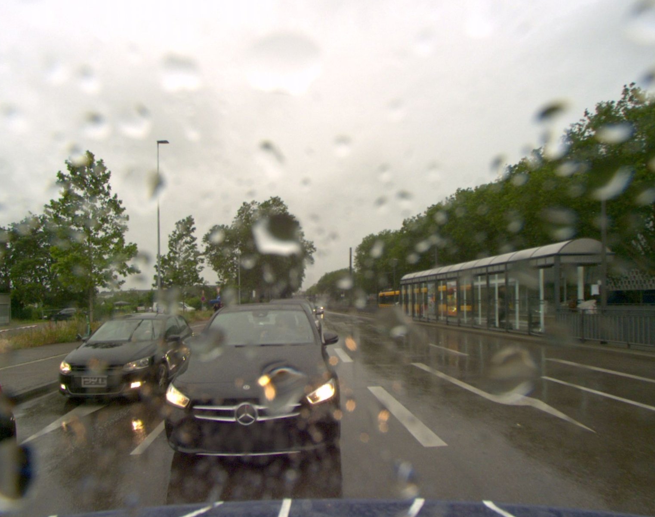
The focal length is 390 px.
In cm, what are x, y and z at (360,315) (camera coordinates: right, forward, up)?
(313, 4022, -595)

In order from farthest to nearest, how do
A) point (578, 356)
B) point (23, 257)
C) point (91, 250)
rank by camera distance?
point (23, 257) > point (91, 250) > point (578, 356)

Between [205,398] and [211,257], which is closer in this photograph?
[205,398]

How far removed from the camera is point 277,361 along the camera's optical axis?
4.30 meters

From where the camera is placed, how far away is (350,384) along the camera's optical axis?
299 inches

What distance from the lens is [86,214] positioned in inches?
671

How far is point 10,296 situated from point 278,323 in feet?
192

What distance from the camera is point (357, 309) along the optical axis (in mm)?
45907

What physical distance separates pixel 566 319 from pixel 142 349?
467 inches

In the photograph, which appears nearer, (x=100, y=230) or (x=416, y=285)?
(x=100, y=230)

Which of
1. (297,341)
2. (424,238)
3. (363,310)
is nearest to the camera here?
(297,341)

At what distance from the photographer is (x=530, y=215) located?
38.9 meters

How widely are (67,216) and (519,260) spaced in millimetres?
18761

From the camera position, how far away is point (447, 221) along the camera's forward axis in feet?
208

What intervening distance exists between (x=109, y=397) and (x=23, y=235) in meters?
60.4

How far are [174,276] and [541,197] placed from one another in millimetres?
31394

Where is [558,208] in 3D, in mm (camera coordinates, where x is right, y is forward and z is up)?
(20853, 39274, 4331)

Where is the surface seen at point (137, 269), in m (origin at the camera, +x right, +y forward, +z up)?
(-9.80, 19.14, -0.55)

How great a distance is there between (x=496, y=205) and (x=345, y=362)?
132 ft

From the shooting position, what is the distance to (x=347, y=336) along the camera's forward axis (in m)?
17.7

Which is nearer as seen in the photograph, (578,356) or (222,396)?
(222,396)

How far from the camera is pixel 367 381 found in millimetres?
7811

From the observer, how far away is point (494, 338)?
15.0 metres
